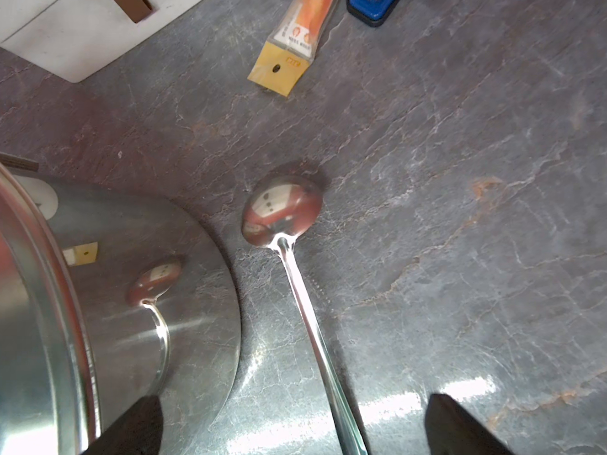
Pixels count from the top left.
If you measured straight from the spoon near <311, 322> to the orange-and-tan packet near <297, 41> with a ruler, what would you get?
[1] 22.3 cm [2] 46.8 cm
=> 1
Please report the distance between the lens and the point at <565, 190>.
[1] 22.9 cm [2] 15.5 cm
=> 1
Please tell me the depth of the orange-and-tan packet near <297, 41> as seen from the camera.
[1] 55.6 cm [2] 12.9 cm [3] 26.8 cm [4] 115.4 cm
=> 3
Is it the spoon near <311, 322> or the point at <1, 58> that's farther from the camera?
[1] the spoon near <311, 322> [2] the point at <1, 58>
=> 2
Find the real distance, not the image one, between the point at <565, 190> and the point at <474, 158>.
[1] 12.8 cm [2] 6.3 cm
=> 2
